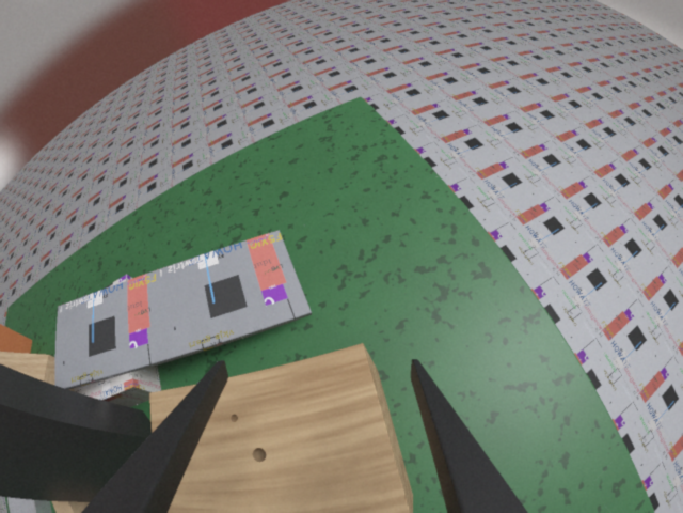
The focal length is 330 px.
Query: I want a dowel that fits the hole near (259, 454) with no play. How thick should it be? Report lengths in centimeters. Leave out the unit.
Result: 0.7
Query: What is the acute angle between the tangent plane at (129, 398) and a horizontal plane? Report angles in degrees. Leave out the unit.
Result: 90
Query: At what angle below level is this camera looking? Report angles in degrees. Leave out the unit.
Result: 57
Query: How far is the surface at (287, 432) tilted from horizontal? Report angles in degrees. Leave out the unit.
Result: 0
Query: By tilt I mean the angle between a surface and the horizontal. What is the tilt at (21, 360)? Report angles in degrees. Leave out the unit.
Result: 0
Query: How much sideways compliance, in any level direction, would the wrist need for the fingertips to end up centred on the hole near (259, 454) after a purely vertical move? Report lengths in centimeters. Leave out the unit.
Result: 5.2
